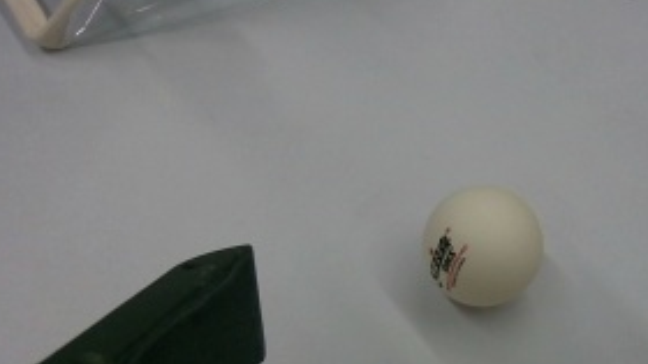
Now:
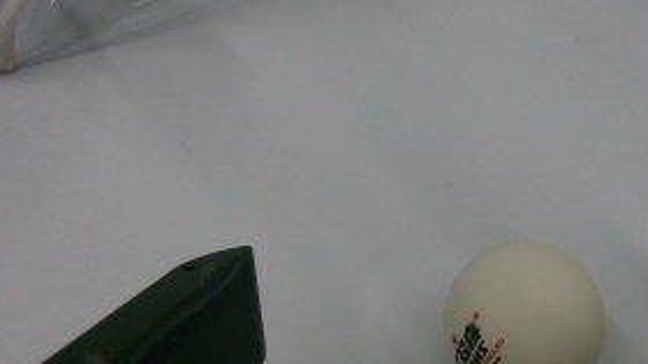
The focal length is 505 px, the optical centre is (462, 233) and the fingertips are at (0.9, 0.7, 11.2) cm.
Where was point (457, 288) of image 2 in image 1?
[433, 216]
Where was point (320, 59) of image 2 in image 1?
[323, 55]
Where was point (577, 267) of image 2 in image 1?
[524, 207]
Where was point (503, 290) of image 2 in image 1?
[467, 213]
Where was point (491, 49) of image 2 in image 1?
[465, 56]
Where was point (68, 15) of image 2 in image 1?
[109, 7]
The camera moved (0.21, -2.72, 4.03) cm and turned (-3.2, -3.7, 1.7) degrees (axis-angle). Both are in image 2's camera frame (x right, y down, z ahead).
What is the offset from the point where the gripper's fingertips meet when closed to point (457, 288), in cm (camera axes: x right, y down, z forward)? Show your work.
Match in image 1: (433, 216)
Lens distortion: small
Corrected for the turn = (433, 216) rotated by (3.2, 3.7, -1.7) degrees = (465, 188)
Parallax in y = 188 - 288 = -100 px
Pixels from centre = 188 - 233 = -45 px
Depth = (focal length * move down - pixels from centre * move ahead) / parallax = (505 * (-2.72) - (-45) * 4.03) / (-100) = (-1373.6 - (-181.35)) / (-100) = -1192.25 / (-100) = 11.9 cm
Right of the camera = (x - centre x) * depth / focal length = (457 - 462) * 11.9 / 505 = -0.1 cm
Down from the camera = (y - centre y) * depth / focal length = (288 - 233) * 11.9 / 505 = 1.3 cm
Offset = (right, down, depth) - fingertips = (-0.1, 1.3, 11.9) - (0.9, 0.7, 11.2) = (-1.0, 0.6, 0.7) cm
If I closed now, would that point be between the fingertips? yes
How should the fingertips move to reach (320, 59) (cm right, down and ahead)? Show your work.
Match in image 1: (323, 55)
Lens distortion: small
Corrected for the turn = (323, 55) rotated by (3.2, 3.7, -1.7) degrees = (349, 30)
Parallax in x = 349 - 320 = 29 px
Pixels from centre = 349 - 462 = -113 px
Depth = (focal length * move right - pixels from centre * move ahead) / parallax = (505 * 0.21 - (-113) * 4.03) / 29 = (106.05 - (-455.39)) / 29 = 561.44 / 29 = 19.4 cm
Right of the camera = (x - centre x) * depth / focal length = (320 - 462) * 19.4 / 505 = -5.5 cm
Down from the camera = (y - centre y) * depth / focal length = (59 - 233) * 19.4 / 505 = -6.7 cm
Offset = (right, down, depth) - fingertips = (-5.5, -6.7, 19.4) - (0.9, 0.7, 11.2) = (-6.4, -7.4, 8.2) cm
If I closed now, would that point be between the fingertips? no
